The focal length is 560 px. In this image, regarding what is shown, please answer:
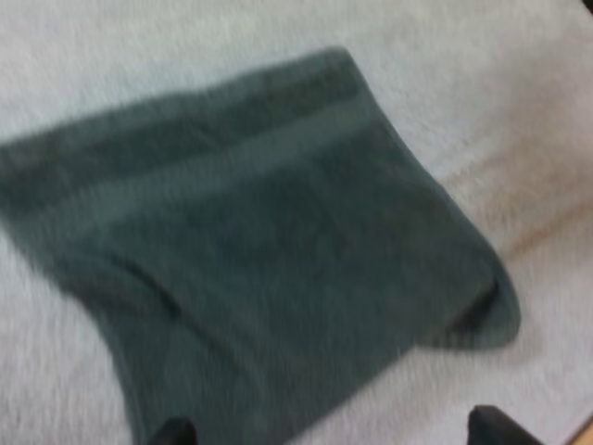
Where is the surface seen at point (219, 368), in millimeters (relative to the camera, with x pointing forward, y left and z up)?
(318, 51, -76)

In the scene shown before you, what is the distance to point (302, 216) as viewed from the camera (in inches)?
14.39

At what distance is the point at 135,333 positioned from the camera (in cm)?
30.8

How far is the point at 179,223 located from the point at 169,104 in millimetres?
80

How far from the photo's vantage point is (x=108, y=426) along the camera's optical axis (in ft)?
0.961

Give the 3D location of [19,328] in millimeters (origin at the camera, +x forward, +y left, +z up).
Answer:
(289, 147, -48)

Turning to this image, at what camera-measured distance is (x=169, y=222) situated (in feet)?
1.083

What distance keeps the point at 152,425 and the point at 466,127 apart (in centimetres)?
31.3

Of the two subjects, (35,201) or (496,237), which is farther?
(496,237)

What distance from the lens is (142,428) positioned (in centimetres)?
29.5

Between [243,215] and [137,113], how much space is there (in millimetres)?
89

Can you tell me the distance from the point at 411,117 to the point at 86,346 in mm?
276

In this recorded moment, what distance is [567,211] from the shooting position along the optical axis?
0.464 m

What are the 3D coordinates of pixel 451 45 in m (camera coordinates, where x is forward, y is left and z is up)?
(0.470, -0.116, 0.155)

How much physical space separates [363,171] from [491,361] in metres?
0.158

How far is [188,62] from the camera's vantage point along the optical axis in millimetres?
370

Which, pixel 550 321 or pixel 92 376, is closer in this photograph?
pixel 92 376

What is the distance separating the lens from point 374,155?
403mm

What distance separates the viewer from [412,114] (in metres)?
0.430

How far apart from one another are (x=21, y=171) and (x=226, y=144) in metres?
0.118
